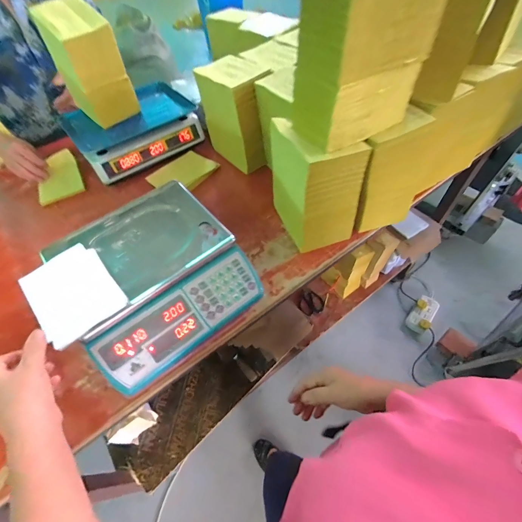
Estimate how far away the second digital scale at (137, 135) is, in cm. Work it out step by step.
Endpoints: (77, 148), (196, 107)
Physical span ≈ 36.5 cm
Span in pixels = √((196 − 77)² + (148 − 107)²) = 126 px
Focal length ≈ 280 px
Depth = focal length × physical span / span in pixels = 280 × 36.5 / 126 = 81.1 cm
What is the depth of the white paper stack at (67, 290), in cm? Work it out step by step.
Endpoints: (37, 321), (110, 274)
Physical span ≈ 14.2 cm
Span in pixels = √((110 − 37)² + (321 − 274)²) = 87 px
Depth = focal length × physical span / span in pixels = 280 × 14.2 / 87 = 45.7 cm
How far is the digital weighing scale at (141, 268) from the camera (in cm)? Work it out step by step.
Endpoints: (88, 355), (245, 253)
Physical span ≈ 35.2 cm
Span in pixels = √((245 − 88)² + (355 − 253)²) = 187 px
Depth = focal length × physical span / span in pixels = 280 × 35.2 / 187 = 52.7 cm
